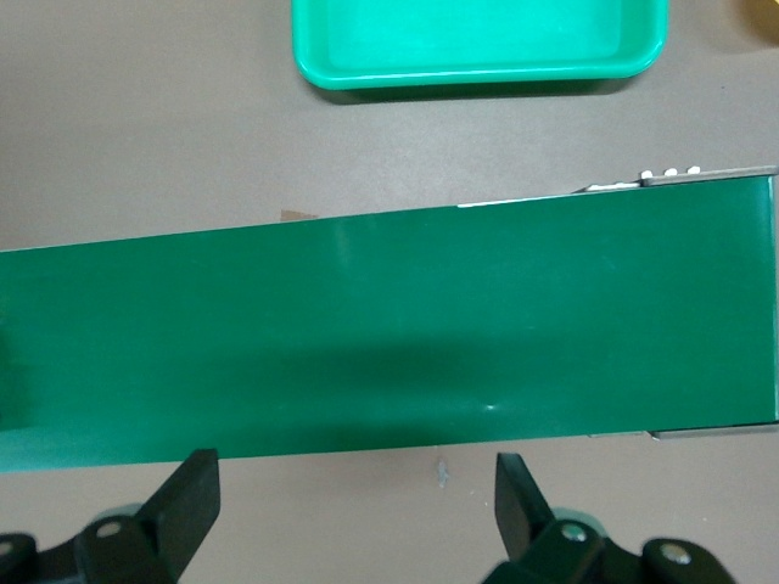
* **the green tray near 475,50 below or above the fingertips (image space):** above
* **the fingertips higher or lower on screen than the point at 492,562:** higher
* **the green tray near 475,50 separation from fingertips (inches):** 12
